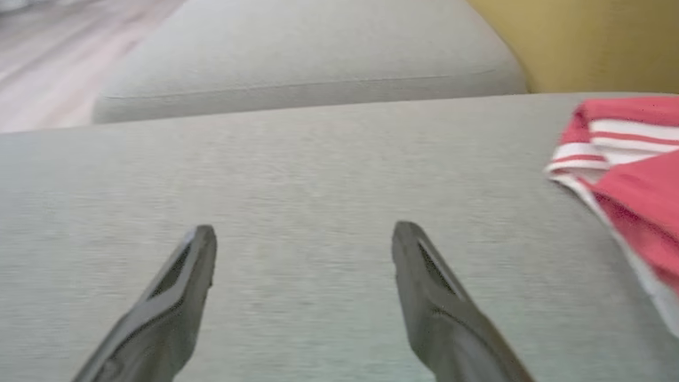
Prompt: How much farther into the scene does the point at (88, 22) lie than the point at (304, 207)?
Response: By about 2013 millimeters.

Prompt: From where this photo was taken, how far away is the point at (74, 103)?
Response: Estimated at 1357 millimeters.

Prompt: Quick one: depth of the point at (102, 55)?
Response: 1753 millimeters, roughly.

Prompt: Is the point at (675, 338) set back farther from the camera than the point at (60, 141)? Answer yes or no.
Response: No

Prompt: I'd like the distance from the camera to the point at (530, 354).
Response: Looks like 163 millimeters.

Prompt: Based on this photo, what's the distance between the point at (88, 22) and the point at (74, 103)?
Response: I'd say 1188 millimeters.

